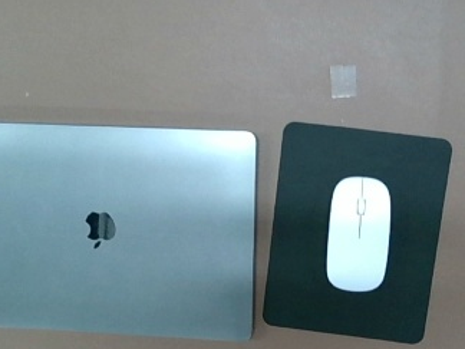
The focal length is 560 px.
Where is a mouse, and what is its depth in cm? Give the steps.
Location: (359, 207)
Opposite edges: (355, 292), (362, 177)
Size in the image = sqrt((362 - 355)^2 + (292 - 177)^2) = 115 px
Actual size ≈ 11.5 cm
Distance from the camera = focal length * actual size / size in the image = 560 * 11.5 / 115 = 56.0 cm
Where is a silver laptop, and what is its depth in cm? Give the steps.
Location: (98, 229)
Opposite edges: (100, 331), (107, 127)
Size in the image = sqrt((107 - 100)^2 + (331 - 127)^2) = 204 px
Actual size ≈ 20.8 cm
Distance from the camera = focal length * actual size / size in the image = 560 * 20.8 / 204 = 57.1 cm
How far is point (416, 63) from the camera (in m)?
0.53
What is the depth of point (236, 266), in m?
0.55
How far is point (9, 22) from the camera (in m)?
0.54
